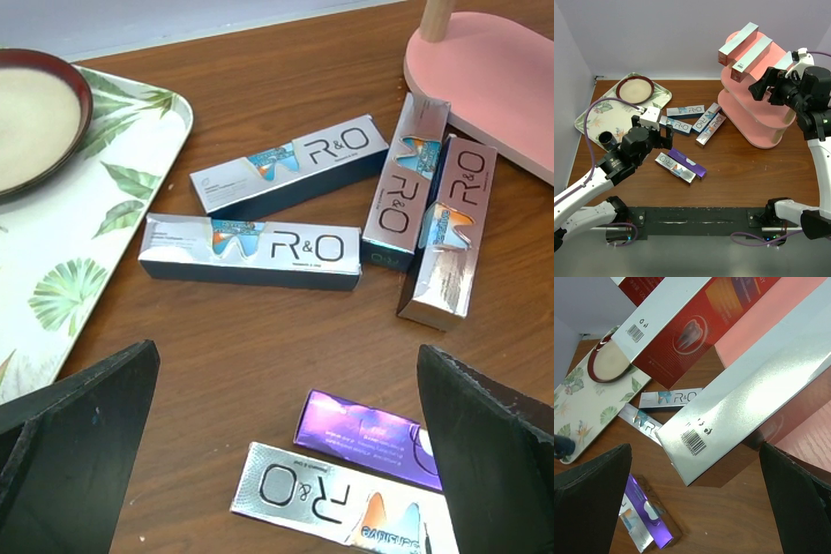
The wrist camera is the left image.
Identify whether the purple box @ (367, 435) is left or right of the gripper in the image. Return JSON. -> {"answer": "right"}
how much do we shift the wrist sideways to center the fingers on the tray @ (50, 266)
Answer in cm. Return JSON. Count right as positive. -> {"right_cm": -22.4}
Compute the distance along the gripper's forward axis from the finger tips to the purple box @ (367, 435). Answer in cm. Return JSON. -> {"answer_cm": 4.8}
